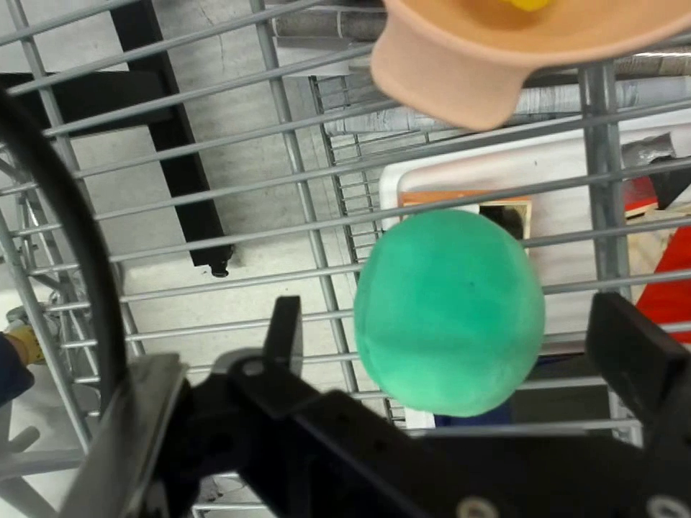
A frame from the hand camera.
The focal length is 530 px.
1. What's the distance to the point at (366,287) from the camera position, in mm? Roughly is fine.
around 177 millimetres
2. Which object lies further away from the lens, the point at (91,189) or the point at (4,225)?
the point at (91,189)
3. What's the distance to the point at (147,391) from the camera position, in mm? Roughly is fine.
around 107 millimetres
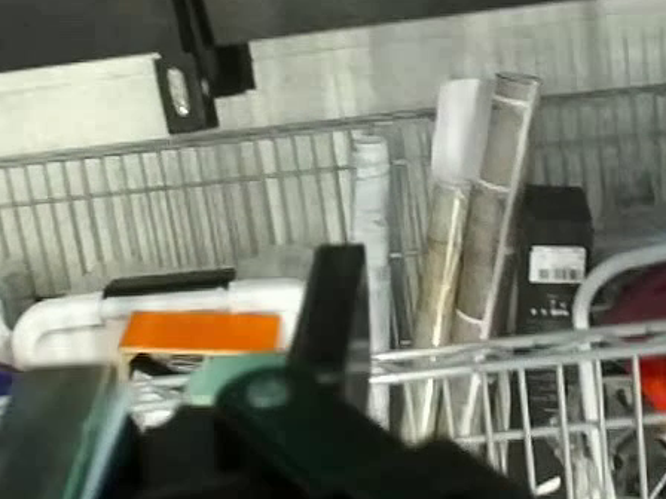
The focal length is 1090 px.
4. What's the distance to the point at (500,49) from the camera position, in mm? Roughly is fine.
around 1168 millimetres
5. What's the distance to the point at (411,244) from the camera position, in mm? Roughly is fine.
around 1200 millimetres
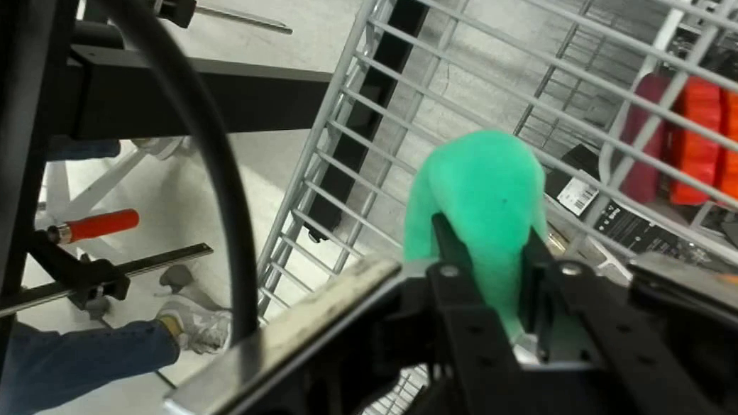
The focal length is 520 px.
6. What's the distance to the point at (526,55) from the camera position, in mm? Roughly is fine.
around 911 millimetres
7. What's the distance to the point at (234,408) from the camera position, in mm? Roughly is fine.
around 86 millimetres
